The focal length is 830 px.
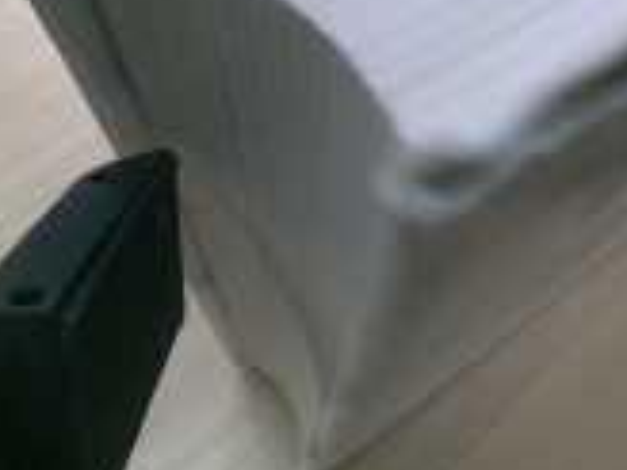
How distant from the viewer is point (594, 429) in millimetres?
231

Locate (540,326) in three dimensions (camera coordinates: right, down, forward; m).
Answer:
(0.069, 0.027, 0.250)

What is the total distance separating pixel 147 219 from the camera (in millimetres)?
87

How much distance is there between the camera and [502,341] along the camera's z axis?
0.820ft

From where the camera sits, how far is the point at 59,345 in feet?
0.218

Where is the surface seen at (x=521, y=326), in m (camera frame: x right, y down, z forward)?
(0.063, 0.027, 0.251)

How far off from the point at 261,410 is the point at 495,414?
0.067m

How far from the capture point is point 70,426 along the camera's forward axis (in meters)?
0.069

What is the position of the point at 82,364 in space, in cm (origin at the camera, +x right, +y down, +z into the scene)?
(-1.9, 1.0, 7.0)

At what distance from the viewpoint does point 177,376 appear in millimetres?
260

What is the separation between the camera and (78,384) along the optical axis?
0.228 ft

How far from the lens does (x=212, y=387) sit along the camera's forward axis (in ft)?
0.840

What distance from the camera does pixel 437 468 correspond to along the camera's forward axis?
9.18 inches
